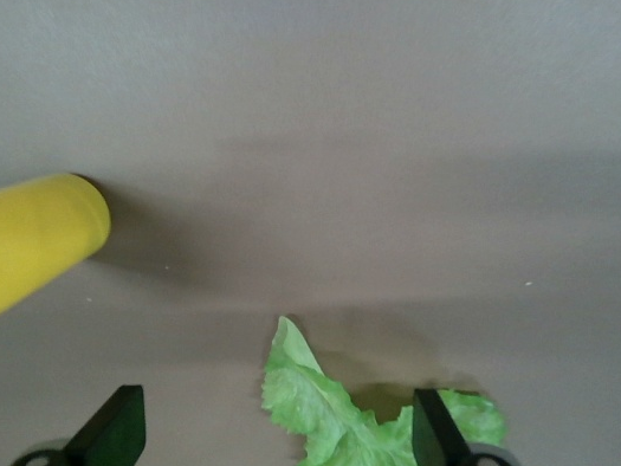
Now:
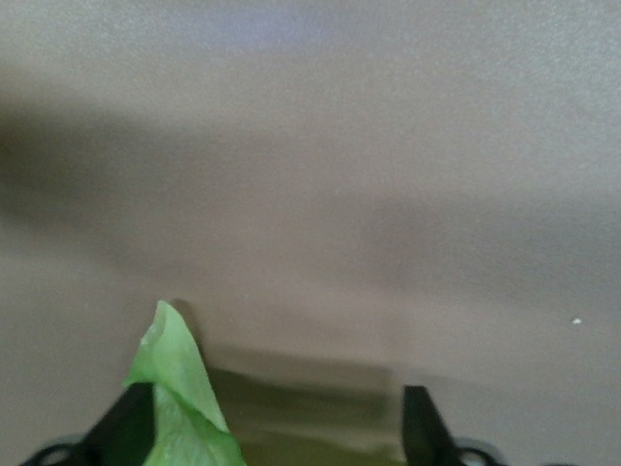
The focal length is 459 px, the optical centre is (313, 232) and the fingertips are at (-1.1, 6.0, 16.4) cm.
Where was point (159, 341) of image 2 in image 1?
[284, 342]
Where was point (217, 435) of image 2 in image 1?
[328, 387]
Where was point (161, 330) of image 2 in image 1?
[285, 336]
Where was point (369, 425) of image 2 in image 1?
[417, 349]
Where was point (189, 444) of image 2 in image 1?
[310, 398]
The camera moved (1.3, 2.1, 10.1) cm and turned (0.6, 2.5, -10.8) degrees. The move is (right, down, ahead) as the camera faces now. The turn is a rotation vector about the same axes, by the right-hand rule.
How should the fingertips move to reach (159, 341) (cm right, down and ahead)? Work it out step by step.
Match in image 1: (284, 342)
Lens distortion: small
With the camera's turn undone = (284, 342) rotated by (-0.6, -2.5, 10.8) degrees = (243, 338)
Parallax in x = 243 - 159 = 84 px
Pixels from centre = 243 - 313 = -70 px
Depth = (focal length · move right - pixels from centre · move ahead) / parallax = (459 · 1.3 - (-70) · 10.1) / 84 = (596.7 - (-707)) / 84 = 1303.7 / 84 = 15.5 cm
Right of the camera = (x - centre x) · depth / focal length = (159 - 313) · 15.5 / 459 = -5.2 cm
Down from the camera = (y - centre y) · depth / focal length = (341 - 232) · 15.5 / 459 = 3.7 cm
From the fingertips = (right, down, depth) - fingertips = (-5.2, 3.7, 15.5) - (-1.1, 6.0, 16.4) = (-4.1, -2.3, -0.9) cm
Would the fingertips close on that exact spot? no
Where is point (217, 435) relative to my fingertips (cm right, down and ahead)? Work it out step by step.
Match in image 1: (328, 387)
Lens distortion: small
With the camera's turn undone = (328, 387) rotated by (-0.6, -2.5, 10.8) degrees = (278, 391)
Parallax in x = 278 - 217 = 61 px
Pixels from centre = 278 - 313 = -35 px
Depth = (focal length · move right - pixels from centre · move ahead) / parallax = (459 · 1.3 - (-35) · 10.1) / 61 = (596.7 - (-353.5)) / 61 = 950.2 / 61 = 15.6 cm
Right of the camera = (x - centre x) · depth / focal length = (217 - 313) · 15.6 / 459 = -3.3 cm
Down from the camera = (y - centre y) · depth / focal length = (435 - 232) · 15.6 / 459 = 6.9 cm
From the fingertips = (right, down, depth) - fingertips = (-3.3, 6.9, 15.6) - (-1.1, 6.0, 16.4) = (-2.2, 0.9, -0.8) cm
Would the fingertips close on that exact spot? maybe
